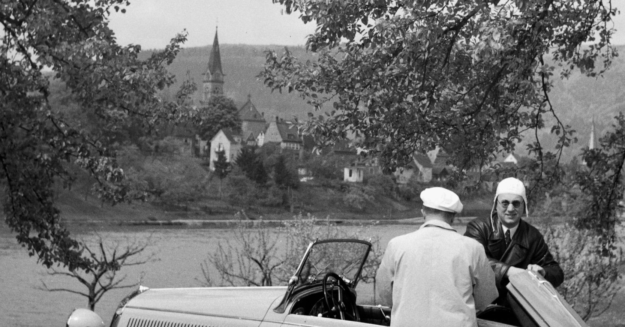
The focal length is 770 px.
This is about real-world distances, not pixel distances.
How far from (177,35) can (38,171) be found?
151 inches

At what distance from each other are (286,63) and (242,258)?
685cm

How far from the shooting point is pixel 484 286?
4.27 metres

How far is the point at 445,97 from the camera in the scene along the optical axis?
1328 cm

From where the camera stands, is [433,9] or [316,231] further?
[316,231]

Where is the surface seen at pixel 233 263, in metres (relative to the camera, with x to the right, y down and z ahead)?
(-3.03, 3.85, 29.84)

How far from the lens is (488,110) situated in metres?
13.1

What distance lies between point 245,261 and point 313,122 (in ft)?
75.6

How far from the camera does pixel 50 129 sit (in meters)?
14.4

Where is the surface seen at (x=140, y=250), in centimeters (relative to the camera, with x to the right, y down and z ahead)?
(-510, 258, 2294)

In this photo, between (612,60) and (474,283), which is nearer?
(474,283)

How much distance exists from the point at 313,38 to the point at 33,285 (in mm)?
32875

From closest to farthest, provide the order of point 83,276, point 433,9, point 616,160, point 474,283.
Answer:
point 474,283 < point 433,9 < point 616,160 < point 83,276

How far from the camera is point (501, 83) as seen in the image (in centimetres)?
1270

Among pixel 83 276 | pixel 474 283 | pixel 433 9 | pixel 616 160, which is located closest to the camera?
pixel 474 283

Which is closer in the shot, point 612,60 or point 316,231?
point 612,60

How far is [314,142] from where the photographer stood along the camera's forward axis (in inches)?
562

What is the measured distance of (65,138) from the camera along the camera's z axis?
14461mm

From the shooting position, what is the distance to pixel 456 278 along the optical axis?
418 cm

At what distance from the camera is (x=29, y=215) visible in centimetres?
1496

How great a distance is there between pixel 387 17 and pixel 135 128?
6749 cm

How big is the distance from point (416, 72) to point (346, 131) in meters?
2.07

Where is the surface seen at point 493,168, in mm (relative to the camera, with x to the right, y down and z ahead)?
(3309, 86, 14180)
